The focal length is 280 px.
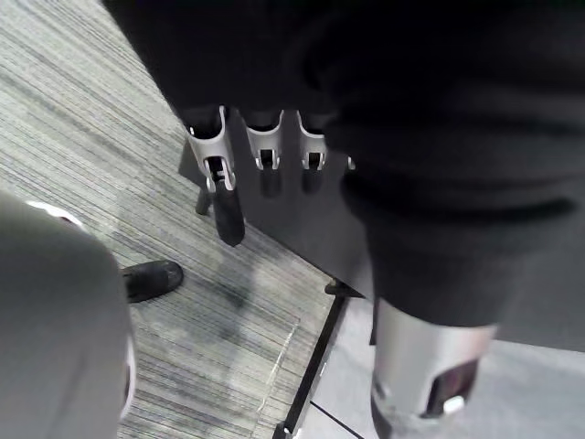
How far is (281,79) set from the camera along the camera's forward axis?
2.47 inches

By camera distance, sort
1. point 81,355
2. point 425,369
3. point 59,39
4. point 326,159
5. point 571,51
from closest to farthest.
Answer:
1. point 571,51
2. point 425,369
3. point 81,355
4. point 326,159
5. point 59,39

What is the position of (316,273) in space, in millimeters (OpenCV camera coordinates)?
(45, 119, 726)

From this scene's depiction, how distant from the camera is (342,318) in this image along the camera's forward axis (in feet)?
2.267

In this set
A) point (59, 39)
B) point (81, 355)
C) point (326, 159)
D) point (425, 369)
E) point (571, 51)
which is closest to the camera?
point (571, 51)

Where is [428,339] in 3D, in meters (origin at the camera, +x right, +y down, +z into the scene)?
(0.030, 0.025, 0.063)

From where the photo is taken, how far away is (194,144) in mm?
123

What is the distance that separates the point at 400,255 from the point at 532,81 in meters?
0.035

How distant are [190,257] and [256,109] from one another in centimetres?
55.8

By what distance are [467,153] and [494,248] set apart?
0.066 feet

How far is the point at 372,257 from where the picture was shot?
0.068 metres

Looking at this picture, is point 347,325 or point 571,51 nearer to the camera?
point 571,51

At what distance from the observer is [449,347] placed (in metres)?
0.062

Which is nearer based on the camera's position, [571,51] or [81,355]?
[571,51]

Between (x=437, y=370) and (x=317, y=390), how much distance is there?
2.183 feet

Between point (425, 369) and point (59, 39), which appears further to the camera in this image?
point (59, 39)

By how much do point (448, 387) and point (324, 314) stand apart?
2.240 ft

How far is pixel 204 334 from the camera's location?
1.909 ft

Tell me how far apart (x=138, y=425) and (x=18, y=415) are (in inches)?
22.09

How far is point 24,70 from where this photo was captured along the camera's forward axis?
47.9 cm

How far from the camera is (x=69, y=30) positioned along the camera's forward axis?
1.687 ft

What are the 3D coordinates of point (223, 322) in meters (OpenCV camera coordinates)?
(-0.166, 0.204, 0.603)

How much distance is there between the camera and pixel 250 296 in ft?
2.088
